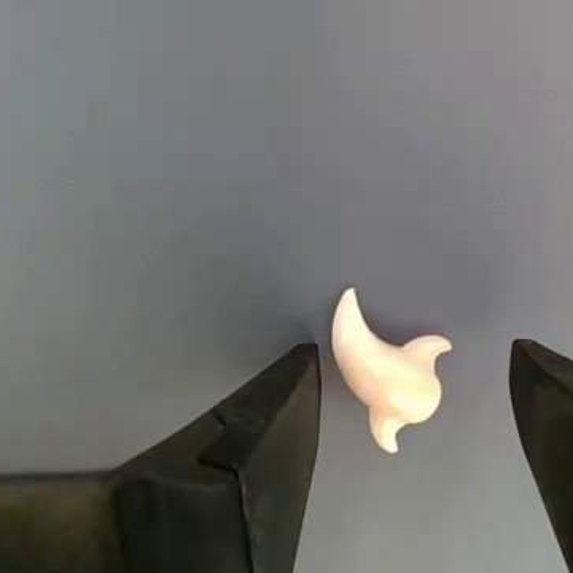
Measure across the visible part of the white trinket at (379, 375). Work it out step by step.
Real size ≈ 2.6 cm
Edge pixels: (333, 350), (438, 407)
Size in the image = √((438 − 333)² + (407 − 350)²) = 119 px
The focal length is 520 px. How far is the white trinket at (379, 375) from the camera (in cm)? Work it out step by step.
Depth = focal length × real size ÷ size in the image = 520 × 2.6 ÷ 119 = 11.4 cm
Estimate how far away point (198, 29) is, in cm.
7.8
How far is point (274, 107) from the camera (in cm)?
8.6
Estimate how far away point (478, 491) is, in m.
0.14
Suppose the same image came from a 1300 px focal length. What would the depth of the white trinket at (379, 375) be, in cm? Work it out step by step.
Depth = focal length × real size ÷ size in the image = 1300 × 2.6 ÷ 119 = 28.4 cm
